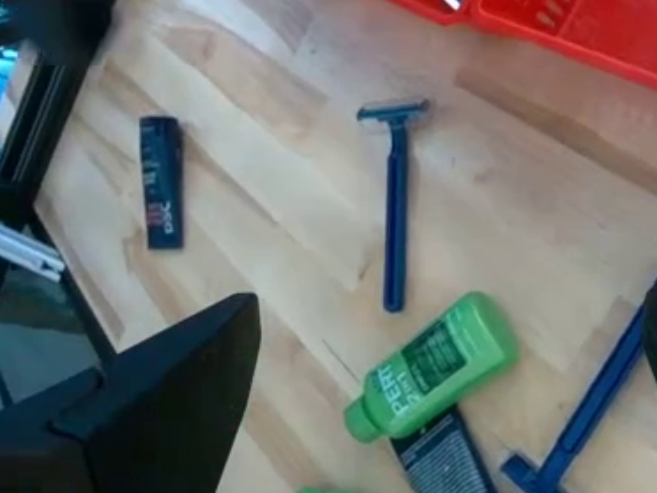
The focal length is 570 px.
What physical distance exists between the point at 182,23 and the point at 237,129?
135 millimetres

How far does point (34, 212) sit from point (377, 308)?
0.48 meters

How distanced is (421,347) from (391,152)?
111mm

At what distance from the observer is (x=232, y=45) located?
0.44 metres

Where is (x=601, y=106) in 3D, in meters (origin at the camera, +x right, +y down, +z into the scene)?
(0.124, -0.063, 0.244)

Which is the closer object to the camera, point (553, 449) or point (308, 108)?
point (553, 449)

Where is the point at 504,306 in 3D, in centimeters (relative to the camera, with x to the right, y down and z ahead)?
(8.5, 2.9, 26.9)

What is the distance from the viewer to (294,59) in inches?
15.53

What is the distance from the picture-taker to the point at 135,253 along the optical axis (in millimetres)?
506

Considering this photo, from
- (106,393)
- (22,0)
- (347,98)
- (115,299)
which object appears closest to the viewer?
(106,393)

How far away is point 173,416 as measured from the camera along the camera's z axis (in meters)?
0.08

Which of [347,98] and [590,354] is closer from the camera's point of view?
[590,354]

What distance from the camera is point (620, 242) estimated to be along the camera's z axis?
0.23 meters

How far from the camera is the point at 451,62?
304 mm

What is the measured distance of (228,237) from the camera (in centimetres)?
42.2

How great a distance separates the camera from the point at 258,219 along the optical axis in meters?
0.40

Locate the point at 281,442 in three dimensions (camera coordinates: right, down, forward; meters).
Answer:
(-0.027, 0.120, 0.363)

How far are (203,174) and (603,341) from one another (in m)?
0.32

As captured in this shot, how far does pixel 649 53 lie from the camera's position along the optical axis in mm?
231

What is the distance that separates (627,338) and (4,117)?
75.1cm

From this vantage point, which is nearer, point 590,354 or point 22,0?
point 22,0

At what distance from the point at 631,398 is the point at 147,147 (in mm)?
383

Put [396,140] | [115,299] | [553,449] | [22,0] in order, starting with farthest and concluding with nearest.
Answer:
[115,299]
[396,140]
[553,449]
[22,0]
